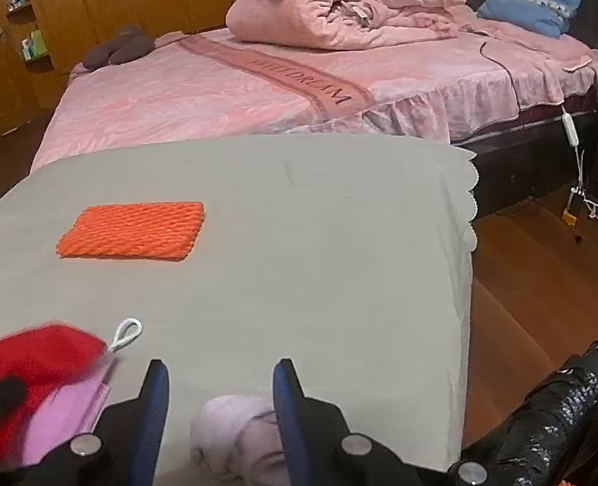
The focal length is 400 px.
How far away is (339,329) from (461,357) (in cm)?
7.9

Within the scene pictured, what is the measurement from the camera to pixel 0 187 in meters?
1.867

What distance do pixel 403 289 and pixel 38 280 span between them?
29.9cm

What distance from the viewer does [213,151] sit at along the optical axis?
42.7 centimetres

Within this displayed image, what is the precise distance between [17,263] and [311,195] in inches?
11.49

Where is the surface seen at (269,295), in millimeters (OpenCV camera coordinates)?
(-19, 34, 257)

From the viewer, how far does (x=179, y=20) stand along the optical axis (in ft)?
8.997

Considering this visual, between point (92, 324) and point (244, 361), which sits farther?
point (92, 324)

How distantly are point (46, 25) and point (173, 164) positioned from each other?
9.896 ft

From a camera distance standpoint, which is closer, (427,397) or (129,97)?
(427,397)

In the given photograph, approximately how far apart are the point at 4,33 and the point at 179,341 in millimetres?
3781

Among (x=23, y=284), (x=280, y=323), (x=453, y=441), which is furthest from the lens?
(x=23, y=284)

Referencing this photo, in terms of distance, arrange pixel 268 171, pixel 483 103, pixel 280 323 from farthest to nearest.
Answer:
1. pixel 483 103
2. pixel 268 171
3. pixel 280 323

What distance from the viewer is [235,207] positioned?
34.0cm

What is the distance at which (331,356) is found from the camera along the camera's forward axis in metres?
0.217

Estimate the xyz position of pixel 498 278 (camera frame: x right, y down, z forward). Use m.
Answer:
(0.524, 0.079, 0.929)

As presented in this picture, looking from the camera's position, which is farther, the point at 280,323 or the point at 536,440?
the point at 280,323

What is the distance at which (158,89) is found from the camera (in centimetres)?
95.2

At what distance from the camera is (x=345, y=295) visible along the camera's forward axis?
0.831 ft

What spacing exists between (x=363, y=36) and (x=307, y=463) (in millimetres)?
1164

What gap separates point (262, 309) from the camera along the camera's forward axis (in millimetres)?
249

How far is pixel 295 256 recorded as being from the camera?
0.938 ft

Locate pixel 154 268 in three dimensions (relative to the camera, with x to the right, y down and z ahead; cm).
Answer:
(-11.1, 1.9, 28.7)
